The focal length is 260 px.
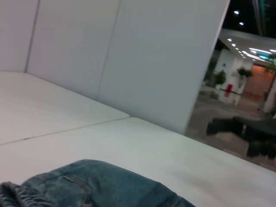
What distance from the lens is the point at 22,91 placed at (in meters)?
0.903

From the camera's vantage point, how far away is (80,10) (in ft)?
3.550

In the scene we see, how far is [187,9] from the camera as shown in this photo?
2.933 ft

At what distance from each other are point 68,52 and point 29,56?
22.3 cm

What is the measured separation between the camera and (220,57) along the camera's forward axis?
16.258 feet

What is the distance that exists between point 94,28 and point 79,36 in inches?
3.18

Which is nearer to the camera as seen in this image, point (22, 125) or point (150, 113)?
point (22, 125)

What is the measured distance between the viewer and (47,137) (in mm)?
583

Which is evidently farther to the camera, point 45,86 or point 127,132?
point 45,86

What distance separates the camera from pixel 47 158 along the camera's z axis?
1.614 feet

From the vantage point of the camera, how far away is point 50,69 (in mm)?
1174

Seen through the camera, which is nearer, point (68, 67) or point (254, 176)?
point (254, 176)

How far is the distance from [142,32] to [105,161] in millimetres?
580

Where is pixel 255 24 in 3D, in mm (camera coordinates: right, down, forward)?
(2326, -1566, 5145)

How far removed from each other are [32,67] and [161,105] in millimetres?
656

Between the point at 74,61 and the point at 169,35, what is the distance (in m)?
0.429

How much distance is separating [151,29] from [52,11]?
47.9cm

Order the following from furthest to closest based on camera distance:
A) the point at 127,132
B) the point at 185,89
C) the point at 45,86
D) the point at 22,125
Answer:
the point at 45,86, the point at 185,89, the point at 127,132, the point at 22,125

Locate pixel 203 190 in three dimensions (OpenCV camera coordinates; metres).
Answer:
(0.137, 0.172, 0.531)

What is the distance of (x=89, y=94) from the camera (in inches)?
42.97

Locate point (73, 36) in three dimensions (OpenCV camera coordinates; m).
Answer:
(-0.260, -0.288, 1.110)

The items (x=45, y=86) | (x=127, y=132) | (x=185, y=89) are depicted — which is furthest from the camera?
(x=45, y=86)

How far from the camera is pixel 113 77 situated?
1037 mm
